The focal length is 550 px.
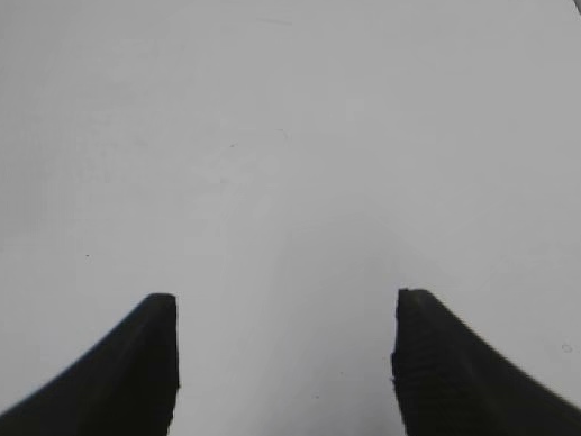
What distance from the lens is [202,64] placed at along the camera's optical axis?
0.52 meters

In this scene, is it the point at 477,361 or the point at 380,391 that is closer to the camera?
the point at 477,361

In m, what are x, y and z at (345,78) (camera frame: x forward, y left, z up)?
(0.509, -0.051, 0.129)

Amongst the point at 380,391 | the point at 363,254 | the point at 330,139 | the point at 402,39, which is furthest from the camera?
the point at 402,39

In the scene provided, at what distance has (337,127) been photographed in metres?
0.47

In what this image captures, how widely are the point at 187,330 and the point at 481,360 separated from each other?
0.957ft

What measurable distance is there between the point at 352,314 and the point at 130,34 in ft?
1.16

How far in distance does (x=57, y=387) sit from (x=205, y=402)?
0.872ft

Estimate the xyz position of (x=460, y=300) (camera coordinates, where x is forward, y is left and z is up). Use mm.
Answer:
(376, -115, -56)

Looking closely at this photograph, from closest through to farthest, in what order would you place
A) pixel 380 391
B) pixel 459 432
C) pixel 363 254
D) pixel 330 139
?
pixel 459 432, pixel 380 391, pixel 363 254, pixel 330 139

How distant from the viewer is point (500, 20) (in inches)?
22.22

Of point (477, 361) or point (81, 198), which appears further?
point (81, 198)

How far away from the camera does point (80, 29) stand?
53.9 centimetres

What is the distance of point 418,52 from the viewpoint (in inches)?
20.98

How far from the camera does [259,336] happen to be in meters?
0.36

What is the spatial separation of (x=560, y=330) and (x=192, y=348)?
0.24m

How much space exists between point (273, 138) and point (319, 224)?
3.71 inches

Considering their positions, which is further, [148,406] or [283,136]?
[283,136]

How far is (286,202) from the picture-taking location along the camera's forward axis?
0.42 m

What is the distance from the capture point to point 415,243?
1.322 ft

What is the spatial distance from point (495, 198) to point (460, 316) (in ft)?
0.36

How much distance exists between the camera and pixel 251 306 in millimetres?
370

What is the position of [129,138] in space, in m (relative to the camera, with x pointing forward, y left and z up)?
(0.457, 0.132, 0.065)
